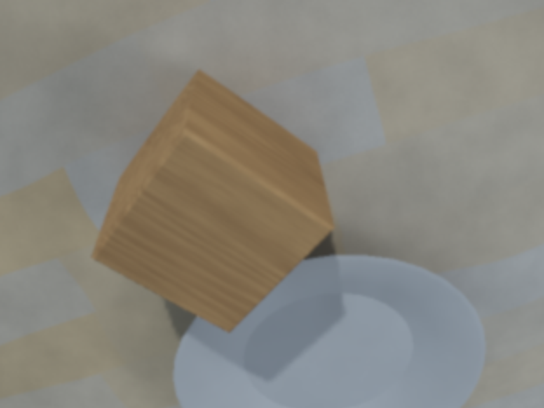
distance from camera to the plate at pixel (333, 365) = 29.9 cm.
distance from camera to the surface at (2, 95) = 21.8 cm.
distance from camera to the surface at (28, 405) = 31.6 cm.
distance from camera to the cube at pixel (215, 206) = 18.2 cm.
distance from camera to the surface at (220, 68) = 21.8 cm.
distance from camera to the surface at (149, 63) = 21.6 cm.
